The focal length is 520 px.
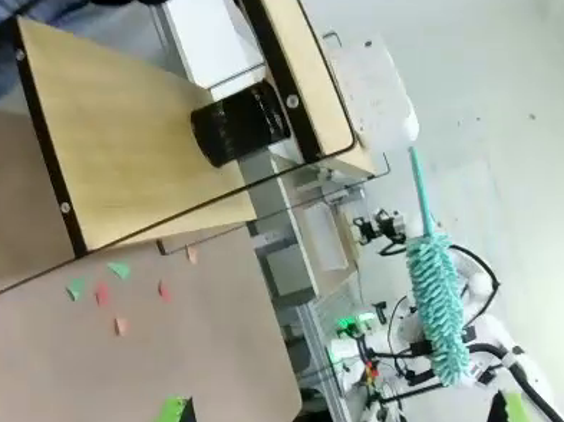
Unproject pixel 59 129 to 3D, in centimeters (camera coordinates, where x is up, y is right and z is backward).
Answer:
(6.4, -16.6, -36.5)

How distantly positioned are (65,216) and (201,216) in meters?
0.214

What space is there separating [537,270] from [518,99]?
1172 mm

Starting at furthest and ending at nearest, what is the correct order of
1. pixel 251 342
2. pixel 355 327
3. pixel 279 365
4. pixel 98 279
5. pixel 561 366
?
pixel 561 366 → pixel 355 327 → pixel 279 365 → pixel 251 342 → pixel 98 279

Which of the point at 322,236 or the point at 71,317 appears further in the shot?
the point at 322,236

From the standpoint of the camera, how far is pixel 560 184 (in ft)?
10.692

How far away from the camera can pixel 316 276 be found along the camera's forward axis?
81.81 inches

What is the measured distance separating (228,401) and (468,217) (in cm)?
304.9

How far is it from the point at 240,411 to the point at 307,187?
1531 mm

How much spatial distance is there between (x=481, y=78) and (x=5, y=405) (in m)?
3.639

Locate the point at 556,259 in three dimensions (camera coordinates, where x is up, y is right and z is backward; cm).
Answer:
(-28.6, 191.2, -327.2)

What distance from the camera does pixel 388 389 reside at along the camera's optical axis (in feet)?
8.658

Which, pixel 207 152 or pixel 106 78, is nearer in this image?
pixel 106 78

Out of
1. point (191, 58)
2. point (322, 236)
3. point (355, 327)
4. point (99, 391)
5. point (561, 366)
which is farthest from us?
point (561, 366)

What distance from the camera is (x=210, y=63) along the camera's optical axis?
1.452m

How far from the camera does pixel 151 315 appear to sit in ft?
2.262

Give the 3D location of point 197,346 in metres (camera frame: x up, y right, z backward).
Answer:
(-0.210, -0.130, -0.780)

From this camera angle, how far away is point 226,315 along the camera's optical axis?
916 millimetres

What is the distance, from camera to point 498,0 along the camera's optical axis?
324.3 cm

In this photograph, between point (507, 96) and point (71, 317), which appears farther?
point (507, 96)

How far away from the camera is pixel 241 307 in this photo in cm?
99.2

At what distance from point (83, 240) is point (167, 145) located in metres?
0.210

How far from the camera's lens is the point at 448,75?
351.5cm
